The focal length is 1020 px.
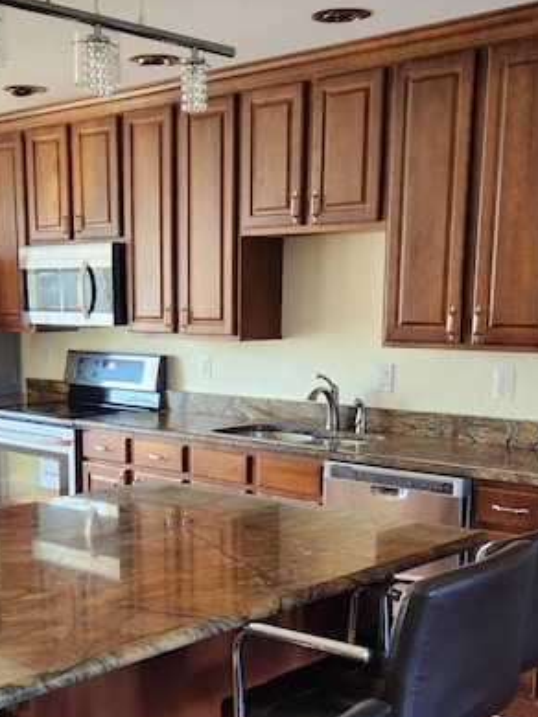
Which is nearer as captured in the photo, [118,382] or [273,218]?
[273,218]

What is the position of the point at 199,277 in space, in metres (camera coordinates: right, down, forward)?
(-0.31, -0.35, 4.64)

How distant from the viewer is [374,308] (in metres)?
4.44

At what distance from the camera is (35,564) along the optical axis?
209 centimetres

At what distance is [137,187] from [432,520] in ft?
7.23

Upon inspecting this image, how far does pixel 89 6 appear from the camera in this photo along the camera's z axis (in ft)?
11.0

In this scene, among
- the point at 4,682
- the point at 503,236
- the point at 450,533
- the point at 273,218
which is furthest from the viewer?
the point at 273,218

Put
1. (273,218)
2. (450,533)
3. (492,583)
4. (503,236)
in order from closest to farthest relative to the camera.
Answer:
(492,583)
(450,533)
(503,236)
(273,218)

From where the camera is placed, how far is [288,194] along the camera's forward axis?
4.29 m

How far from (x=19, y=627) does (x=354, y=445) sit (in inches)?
99.1

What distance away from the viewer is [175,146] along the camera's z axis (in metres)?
4.70

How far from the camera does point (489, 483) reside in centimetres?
348

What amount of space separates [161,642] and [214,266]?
3.07m

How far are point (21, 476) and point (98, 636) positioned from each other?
143 inches

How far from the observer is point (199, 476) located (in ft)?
14.3

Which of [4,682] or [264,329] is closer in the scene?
[4,682]

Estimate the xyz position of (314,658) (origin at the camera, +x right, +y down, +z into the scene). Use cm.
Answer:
(12, 76, 252)

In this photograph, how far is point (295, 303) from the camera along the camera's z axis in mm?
4701

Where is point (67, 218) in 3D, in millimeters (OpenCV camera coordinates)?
(-1019, -696, 5195)

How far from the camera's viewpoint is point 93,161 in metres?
5.05

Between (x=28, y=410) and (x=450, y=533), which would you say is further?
(x=28, y=410)

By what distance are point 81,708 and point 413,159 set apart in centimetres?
261

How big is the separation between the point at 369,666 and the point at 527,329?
1.75m
